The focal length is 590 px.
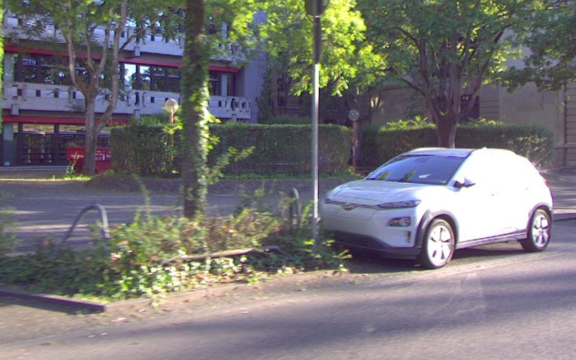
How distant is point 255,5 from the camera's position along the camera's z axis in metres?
9.94

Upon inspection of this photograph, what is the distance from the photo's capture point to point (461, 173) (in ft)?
28.7

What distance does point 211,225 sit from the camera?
24.1ft

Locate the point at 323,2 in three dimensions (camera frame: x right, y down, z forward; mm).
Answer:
(459, -2277, 7910)

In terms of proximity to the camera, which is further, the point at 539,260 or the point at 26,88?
the point at 26,88

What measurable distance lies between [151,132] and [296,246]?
13.1 m

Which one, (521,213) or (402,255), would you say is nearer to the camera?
(402,255)

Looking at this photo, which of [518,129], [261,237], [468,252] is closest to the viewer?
[261,237]

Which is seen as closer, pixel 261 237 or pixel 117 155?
pixel 261 237

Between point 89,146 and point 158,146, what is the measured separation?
9.74 meters

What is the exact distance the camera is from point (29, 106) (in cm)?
3540

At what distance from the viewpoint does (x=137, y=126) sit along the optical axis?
20.0m

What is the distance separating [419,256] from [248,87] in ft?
133

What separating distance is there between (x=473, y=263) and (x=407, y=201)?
1.42 metres

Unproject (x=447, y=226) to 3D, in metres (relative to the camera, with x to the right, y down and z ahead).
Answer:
(2.10, 0.58, 8.40)

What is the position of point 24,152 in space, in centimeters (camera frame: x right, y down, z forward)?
(-1727, -171, 3677)

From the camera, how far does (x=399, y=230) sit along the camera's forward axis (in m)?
7.99

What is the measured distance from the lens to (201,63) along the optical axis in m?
7.28

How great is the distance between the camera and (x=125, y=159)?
20822mm

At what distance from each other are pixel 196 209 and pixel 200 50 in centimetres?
193

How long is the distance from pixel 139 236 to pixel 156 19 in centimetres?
2608

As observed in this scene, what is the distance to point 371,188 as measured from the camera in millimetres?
8375

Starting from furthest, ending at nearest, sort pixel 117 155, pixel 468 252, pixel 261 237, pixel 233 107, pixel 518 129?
1. pixel 233 107
2. pixel 518 129
3. pixel 117 155
4. pixel 468 252
5. pixel 261 237
